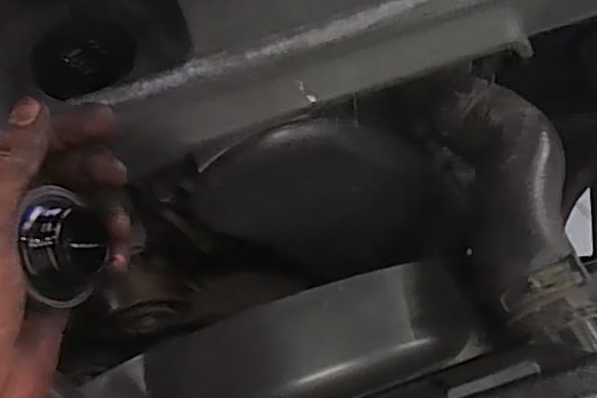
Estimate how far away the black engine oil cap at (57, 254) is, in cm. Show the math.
Endpoints: (62, 187), (62, 309)
Physical size ≈ 5.5 cm
Size in the image = 309 - 187 = 122 px
Focal length ≈ 610 px
Depth = focal length · physical size / size in the image = 610 · 5.5 / 122 = 27.5 cm
